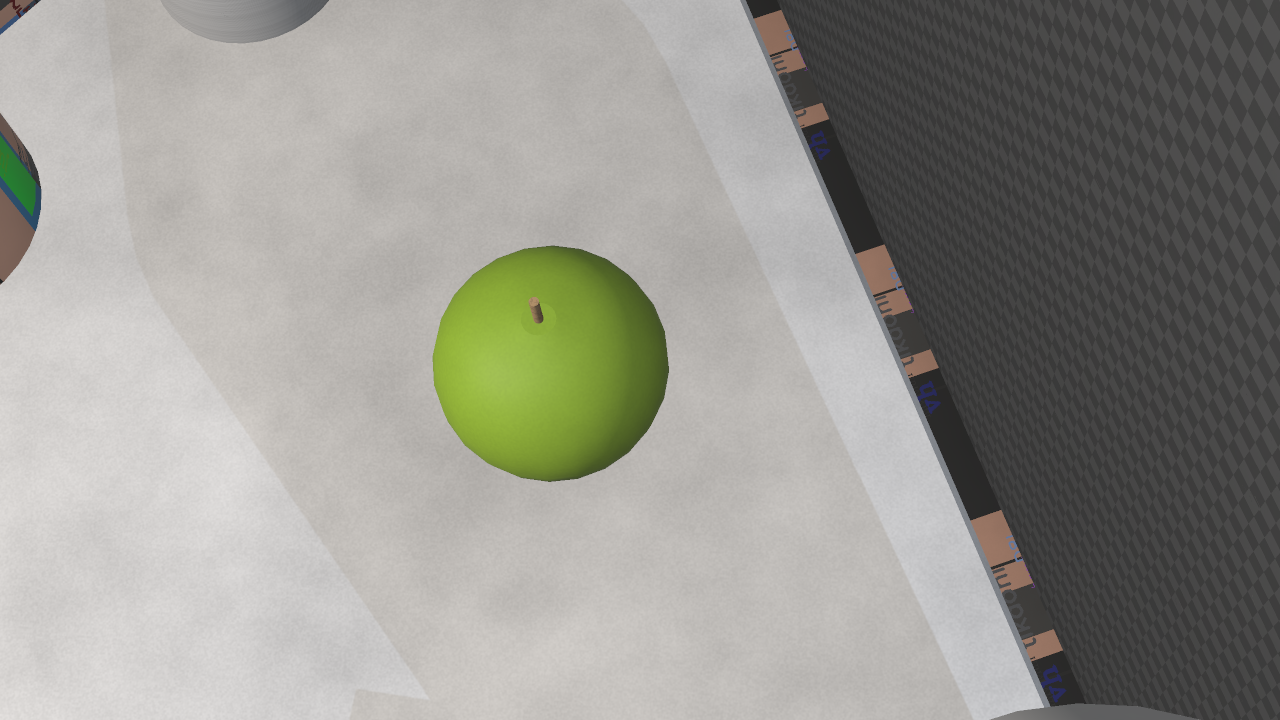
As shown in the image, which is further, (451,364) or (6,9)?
(6,9)

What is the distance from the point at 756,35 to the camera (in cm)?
55.2

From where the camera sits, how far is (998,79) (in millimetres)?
968

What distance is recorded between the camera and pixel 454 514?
1.640 feet

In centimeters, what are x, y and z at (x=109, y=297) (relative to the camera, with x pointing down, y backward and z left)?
(-1.8, -53.2, 15.1)

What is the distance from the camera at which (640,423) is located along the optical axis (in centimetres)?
47.2

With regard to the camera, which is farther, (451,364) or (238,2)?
(238,2)

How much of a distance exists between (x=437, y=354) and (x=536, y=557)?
62mm

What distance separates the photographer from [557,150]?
1.775 ft

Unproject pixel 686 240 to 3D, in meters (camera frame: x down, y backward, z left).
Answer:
(-0.034, -0.527, -0.013)

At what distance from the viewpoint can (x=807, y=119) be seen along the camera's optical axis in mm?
1406

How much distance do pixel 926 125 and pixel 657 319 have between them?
69.3cm

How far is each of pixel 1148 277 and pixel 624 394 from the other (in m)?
0.452

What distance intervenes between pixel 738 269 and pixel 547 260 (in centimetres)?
7.3

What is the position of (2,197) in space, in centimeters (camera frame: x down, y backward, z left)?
(-4.4, -51.3, 17.4)

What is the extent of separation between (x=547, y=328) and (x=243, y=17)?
0.161 metres

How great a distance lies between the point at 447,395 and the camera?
47.0cm

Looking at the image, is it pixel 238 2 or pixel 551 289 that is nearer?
pixel 551 289

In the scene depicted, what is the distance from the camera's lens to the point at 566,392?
45.6 centimetres

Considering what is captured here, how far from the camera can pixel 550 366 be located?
455mm

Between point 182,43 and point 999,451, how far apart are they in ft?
2.549
